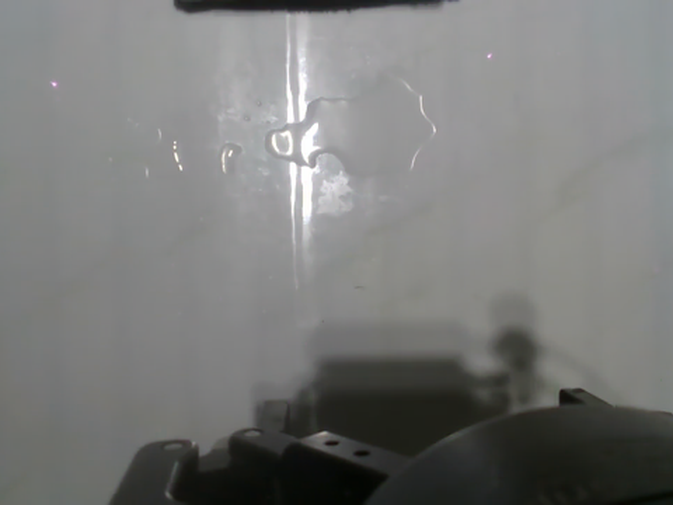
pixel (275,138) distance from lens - 0.425 meters.
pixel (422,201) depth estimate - 0.431 meters.
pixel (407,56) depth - 0.427 meters.
